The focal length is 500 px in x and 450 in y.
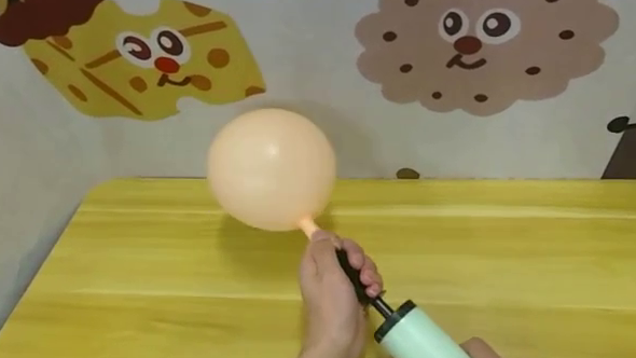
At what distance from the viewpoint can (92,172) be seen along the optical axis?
0.75 metres

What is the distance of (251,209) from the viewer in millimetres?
548

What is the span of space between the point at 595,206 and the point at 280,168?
440mm

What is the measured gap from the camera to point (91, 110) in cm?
66.1

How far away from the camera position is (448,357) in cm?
44.2

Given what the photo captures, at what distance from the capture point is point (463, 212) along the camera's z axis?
2.244 feet

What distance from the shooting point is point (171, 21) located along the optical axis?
529 millimetres

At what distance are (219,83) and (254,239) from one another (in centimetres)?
22.2

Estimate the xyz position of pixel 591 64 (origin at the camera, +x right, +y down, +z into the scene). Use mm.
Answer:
(300, -136, 518)

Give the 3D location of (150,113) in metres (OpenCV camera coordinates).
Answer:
(-0.216, -0.094, 0.668)

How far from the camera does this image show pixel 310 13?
19.54 inches

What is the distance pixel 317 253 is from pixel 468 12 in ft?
0.99

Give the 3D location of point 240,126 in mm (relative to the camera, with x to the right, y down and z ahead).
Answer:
(-82, -62, 540)

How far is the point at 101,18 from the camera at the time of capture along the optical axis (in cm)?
53.6

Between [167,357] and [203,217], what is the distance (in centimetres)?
18.6

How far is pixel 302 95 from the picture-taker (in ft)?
1.97
